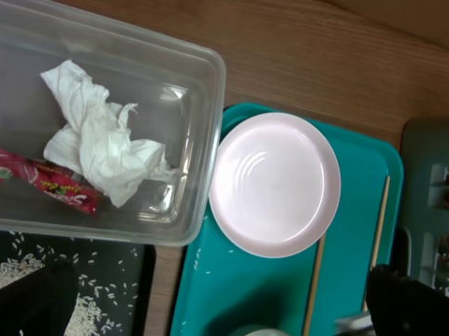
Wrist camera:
What is the forward (approach-axis) distance from the jaw tips to the white plate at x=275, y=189?
28.4 cm.
State the lateral offset of the red wrapper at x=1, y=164 with respect to the gripper tips.
Left: 22.3 cm.
how far left or right do the fingers have to go to be in line with the white plate
Right: 6.8 cm.
The tissue, left or right of the fingertips, and how much?
Left: 13.0 cm.
Along the tool's pointing axis, how far past the tip is the red wrapper?
20.0 cm.
What is the projected distance from the fingertips to the tissue along the approach direction?
20.9 cm.
